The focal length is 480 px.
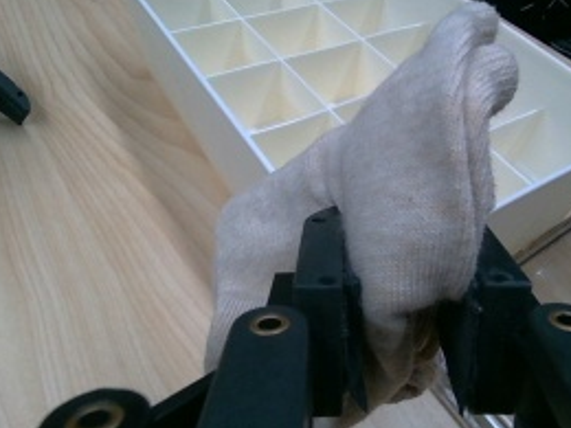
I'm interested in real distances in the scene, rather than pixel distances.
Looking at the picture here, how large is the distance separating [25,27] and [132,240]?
9.90 inches

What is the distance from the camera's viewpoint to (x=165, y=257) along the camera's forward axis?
267mm

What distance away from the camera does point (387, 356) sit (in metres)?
0.08

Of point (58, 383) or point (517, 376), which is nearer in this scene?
point (517, 376)

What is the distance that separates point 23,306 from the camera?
0.25 m

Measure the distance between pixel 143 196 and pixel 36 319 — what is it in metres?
0.09

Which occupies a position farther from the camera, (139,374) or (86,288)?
(86,288)

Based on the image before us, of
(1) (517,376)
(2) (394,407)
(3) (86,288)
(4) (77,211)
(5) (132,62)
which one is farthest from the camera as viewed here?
(5) (132,62)

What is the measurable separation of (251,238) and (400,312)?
0.06m

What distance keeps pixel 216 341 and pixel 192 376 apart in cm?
12.1

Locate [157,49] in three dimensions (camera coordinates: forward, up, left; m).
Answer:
(0.305, 0.101, 0.078)

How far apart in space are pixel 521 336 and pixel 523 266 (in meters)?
0.22

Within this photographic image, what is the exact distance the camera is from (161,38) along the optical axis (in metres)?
0.28

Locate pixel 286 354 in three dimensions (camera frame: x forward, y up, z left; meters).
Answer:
(0.062, -0.018, 0.000)

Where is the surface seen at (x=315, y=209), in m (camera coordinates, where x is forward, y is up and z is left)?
(0.114, 0.001, -0.007)

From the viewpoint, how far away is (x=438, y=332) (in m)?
0.09

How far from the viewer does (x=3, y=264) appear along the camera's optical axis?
0.866 ft

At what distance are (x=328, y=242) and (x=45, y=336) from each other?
199 millimetres

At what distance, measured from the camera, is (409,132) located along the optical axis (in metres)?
0.07

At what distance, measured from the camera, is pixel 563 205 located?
0.25 meters

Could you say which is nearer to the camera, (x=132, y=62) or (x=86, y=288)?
(x=86, y=288)

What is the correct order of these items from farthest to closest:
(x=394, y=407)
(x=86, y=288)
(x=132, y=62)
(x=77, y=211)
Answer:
(x=132, y=62), (x=77, y=211), (x=86, y=288), (x=394, y=407)

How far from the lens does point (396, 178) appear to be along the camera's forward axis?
0.08 m
